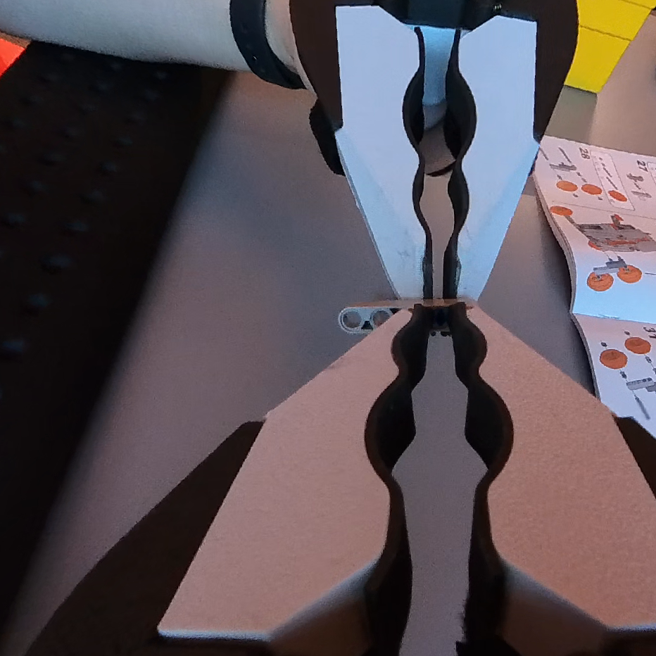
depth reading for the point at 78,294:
25.0 centimeters
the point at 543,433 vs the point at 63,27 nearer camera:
The point at 543,433
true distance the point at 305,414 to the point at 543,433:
4.0 centimeters
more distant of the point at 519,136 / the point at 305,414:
The point at 519,136
